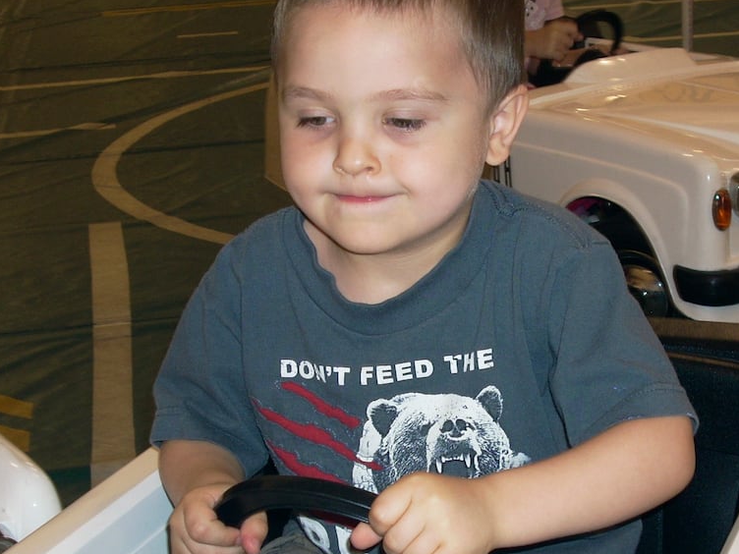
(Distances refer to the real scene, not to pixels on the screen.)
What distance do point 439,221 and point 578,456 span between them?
29cm

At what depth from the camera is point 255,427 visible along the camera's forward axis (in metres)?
1.60

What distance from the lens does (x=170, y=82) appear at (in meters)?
7.06

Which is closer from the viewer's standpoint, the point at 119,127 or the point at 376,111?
the point at 376,111

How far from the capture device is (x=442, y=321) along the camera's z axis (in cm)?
144

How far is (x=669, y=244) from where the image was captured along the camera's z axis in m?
2.96

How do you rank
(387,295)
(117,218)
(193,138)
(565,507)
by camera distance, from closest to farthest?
(565,507) → (387,295) → (117,218) → (193,138)

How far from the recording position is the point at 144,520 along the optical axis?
59.2 inches

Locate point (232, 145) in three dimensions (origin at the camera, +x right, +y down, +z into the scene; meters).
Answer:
(-0.60, -0.58, 5.72)

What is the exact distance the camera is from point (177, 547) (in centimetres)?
139

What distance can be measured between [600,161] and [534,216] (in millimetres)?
1664

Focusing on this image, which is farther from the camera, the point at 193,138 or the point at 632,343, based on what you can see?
the point at 193,138

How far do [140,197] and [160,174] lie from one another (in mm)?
307

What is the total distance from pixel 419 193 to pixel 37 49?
7.24 meters

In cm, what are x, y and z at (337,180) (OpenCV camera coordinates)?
(-3, -10, 131)

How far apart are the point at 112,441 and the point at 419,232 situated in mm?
1908

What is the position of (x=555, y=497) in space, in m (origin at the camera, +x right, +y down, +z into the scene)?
(0.18, 0.22, 1.25)

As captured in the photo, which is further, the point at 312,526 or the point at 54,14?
the point at 54,14

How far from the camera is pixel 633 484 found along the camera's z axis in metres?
1.28

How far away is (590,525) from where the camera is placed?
50.1 inches

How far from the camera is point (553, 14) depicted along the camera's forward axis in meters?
4.23

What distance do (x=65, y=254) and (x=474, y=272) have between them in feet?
10.8

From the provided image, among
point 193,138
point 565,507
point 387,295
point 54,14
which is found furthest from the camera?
point 54,14
